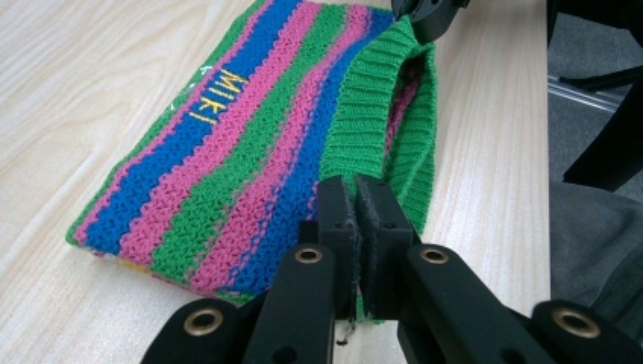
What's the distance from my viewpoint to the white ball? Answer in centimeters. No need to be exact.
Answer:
I can't answer that: there isn't a white ball in the photo.
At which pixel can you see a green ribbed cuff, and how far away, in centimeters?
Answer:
x=364, y=128, 11 cm
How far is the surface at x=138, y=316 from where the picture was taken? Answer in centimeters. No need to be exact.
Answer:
Approximately 13 cm
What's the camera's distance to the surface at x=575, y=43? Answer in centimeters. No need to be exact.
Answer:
Approximately 124 cm
